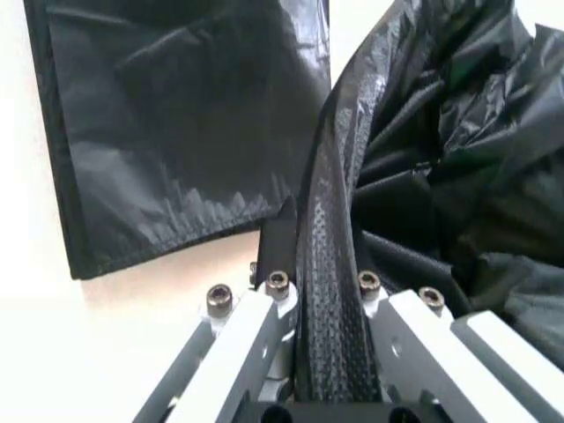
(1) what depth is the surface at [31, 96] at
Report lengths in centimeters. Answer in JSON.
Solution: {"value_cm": 23.4}
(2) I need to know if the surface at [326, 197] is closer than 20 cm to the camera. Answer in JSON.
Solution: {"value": true}
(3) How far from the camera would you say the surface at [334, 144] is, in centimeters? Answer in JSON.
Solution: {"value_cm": 10.8}
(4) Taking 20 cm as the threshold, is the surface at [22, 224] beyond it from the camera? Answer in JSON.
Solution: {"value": true}
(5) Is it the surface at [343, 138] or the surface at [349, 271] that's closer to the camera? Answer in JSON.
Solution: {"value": "surface at [349, 271]"}
